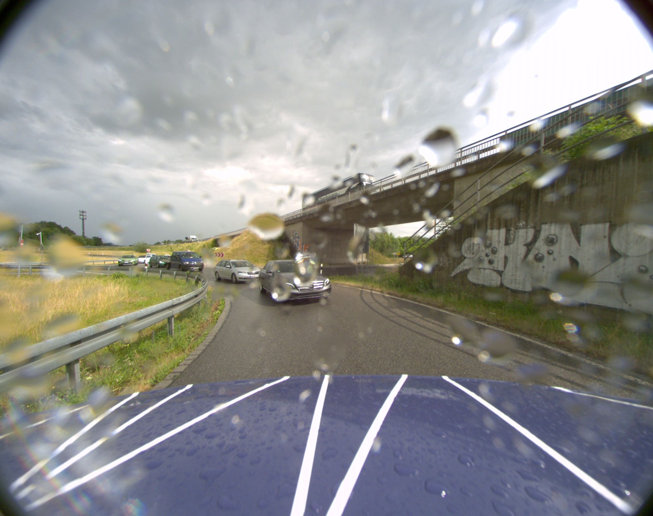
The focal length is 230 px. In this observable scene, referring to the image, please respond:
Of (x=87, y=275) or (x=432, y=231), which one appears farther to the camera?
(x=87, y=275)

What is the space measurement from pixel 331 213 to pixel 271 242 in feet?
39.9

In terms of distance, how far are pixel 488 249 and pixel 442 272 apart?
205 centimetres

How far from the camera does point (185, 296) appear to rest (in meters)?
9.84

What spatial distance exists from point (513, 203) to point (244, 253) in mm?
30127

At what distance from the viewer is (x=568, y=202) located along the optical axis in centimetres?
538

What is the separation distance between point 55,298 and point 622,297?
19.4 meters

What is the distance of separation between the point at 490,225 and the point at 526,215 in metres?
1.07

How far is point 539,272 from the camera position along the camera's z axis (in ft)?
19.6

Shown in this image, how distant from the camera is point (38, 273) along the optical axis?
2084 centimetres

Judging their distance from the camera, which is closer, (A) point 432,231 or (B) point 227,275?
(A) point 432,231

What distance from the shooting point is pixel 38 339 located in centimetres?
486

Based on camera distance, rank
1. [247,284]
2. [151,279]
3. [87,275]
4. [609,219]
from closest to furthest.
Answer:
[609,219]
[247,284]
[151,279]
[87,275]

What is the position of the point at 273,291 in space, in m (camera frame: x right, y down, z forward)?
(-1.87, 1.06, 7.90)

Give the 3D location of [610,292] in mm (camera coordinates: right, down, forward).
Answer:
(5741, 654, 4655)

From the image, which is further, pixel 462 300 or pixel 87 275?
pixel 87 275

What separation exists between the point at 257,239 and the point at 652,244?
111 ft

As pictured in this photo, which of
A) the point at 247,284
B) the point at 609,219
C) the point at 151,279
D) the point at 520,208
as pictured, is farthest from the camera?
the point at 151,279

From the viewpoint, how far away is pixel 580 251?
5.15m

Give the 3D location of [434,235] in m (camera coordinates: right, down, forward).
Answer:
(4.57, -1.07, 9.77)

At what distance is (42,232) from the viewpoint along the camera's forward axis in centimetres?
2315

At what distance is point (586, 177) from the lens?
507cm

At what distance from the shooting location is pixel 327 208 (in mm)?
25753
